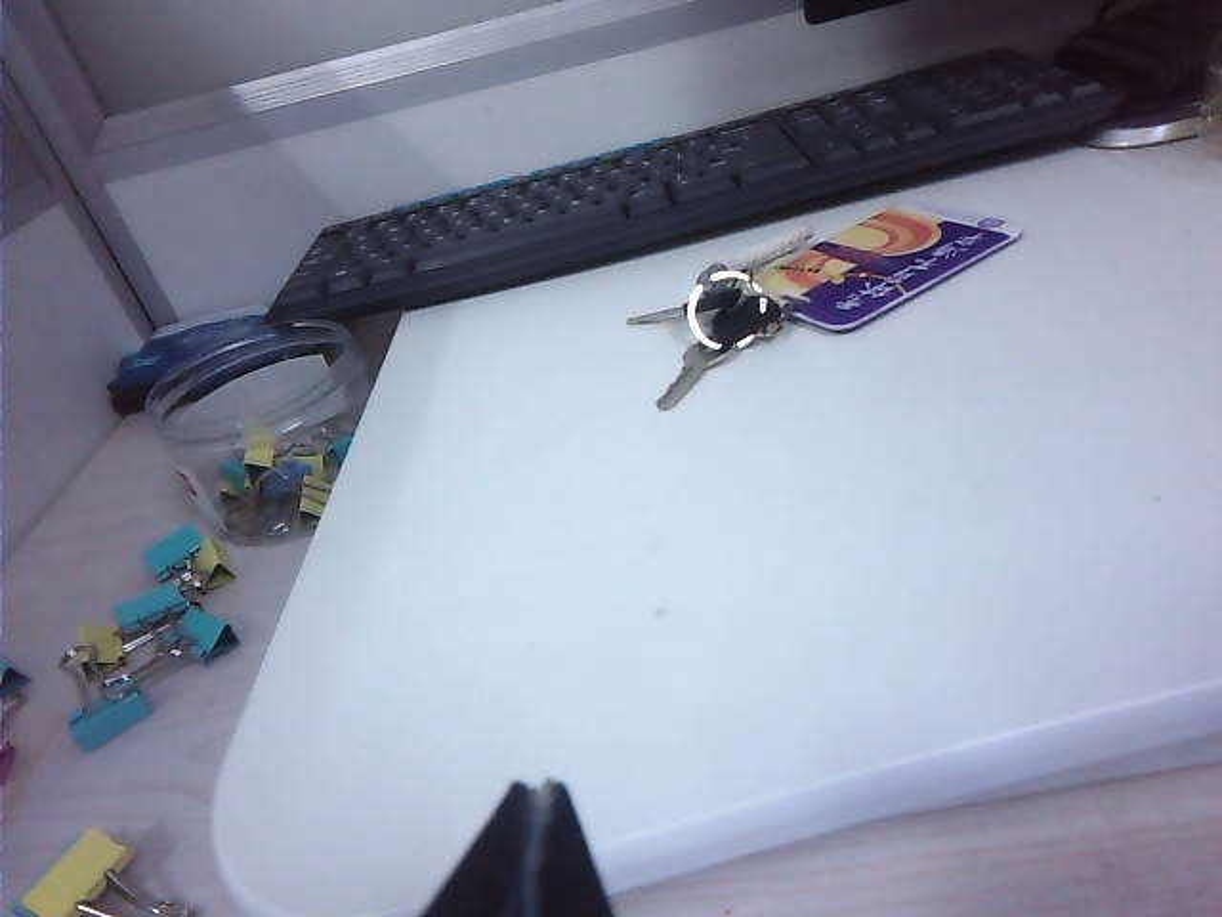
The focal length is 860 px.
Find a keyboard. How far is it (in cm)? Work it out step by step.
Location: (669, 182)
Edges: (281, 288), (1092, 83)
Span in pixels = sqrt((1092 - 281)^2 + (288 - 83)^2) = 837 px
Real span ≈ 42.4 cm
Depth = focal length * real span / span in pixels = 860 * 42.4 / 837 = 43.6 cm
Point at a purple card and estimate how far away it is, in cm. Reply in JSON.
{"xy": [898, 266], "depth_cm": 36.5}
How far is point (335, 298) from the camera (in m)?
0.45
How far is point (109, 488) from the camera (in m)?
0.48
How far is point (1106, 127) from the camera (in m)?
0.43
